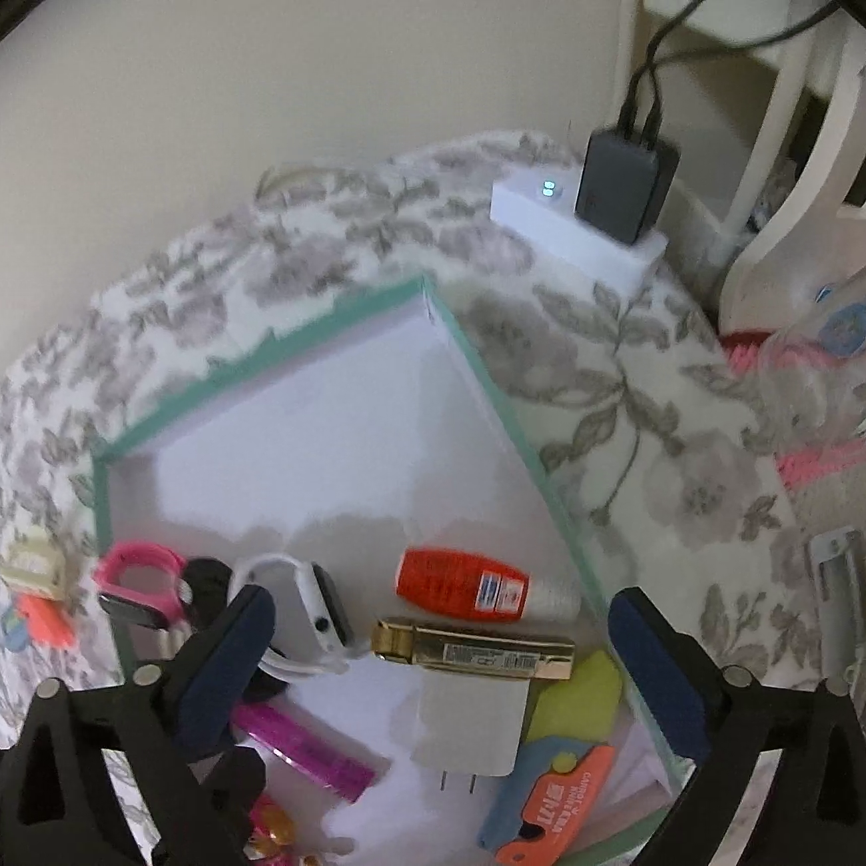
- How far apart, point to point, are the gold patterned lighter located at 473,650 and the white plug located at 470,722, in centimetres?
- 2.9 centimetres.
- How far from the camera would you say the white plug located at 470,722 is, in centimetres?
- 13.4 centimetres.
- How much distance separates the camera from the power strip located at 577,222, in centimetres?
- 20.5 centimetres.
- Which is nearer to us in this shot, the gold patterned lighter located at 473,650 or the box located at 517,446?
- The gold patterned lighter.
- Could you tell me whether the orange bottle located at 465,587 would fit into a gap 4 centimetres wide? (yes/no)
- Yes.
